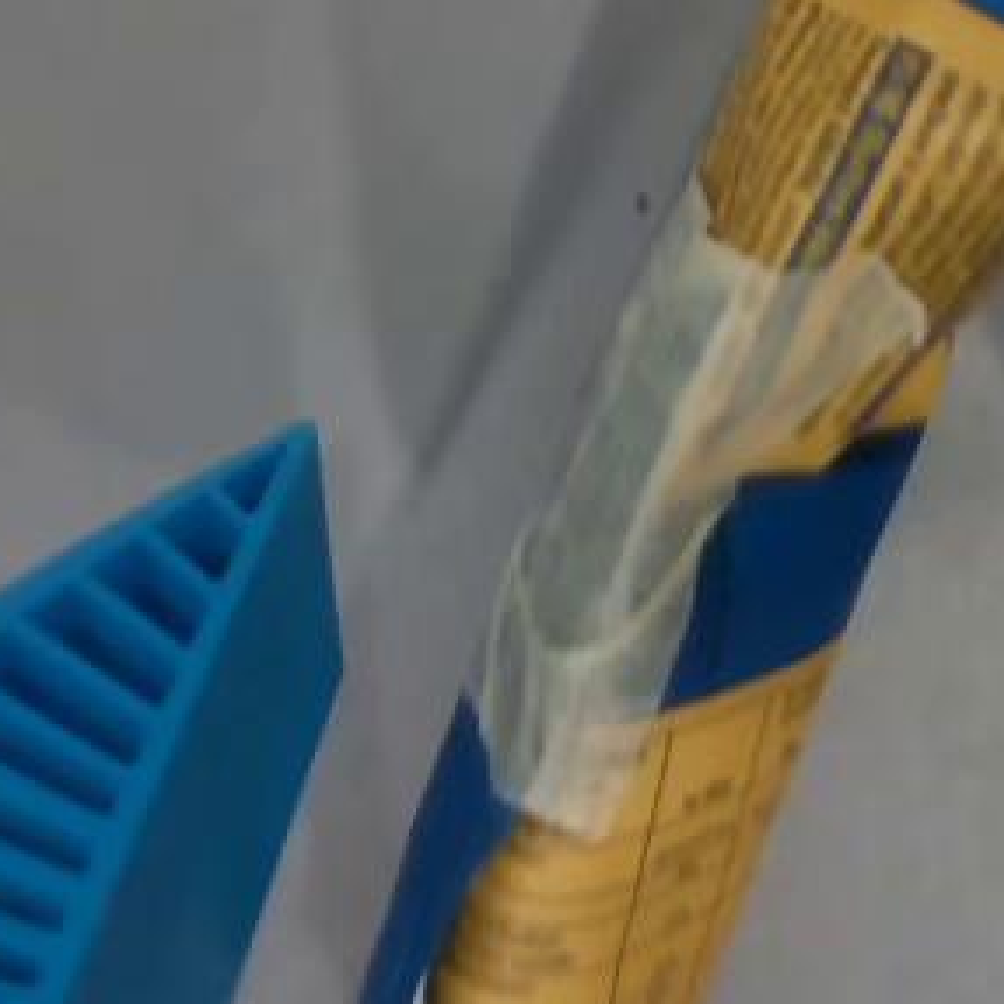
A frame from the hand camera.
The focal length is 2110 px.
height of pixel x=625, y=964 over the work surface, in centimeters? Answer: 3.1 cm.
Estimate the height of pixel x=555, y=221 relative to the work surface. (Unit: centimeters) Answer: 0.0 cm.
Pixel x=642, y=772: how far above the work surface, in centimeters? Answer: 3.3 cm.
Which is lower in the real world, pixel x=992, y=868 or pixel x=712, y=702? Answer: Pixel x=992, y=868.
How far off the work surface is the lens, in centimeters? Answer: 20.0 cm.
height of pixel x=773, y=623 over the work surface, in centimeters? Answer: 2.5 cm.
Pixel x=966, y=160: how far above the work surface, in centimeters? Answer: 3.5 cm.
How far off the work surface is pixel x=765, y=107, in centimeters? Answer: 2.5 cm.
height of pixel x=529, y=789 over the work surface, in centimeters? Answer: 3.7 cm.
